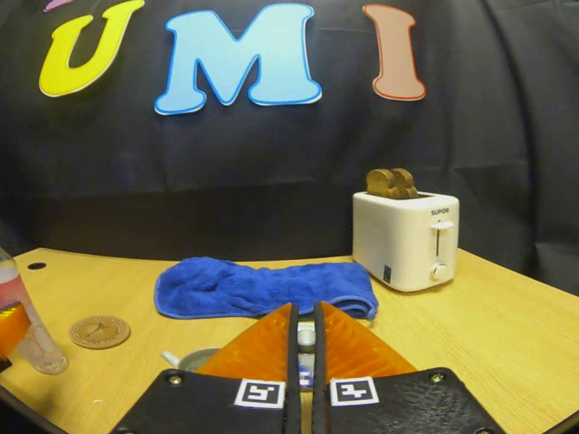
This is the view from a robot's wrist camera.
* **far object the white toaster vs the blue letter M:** the blue letter M
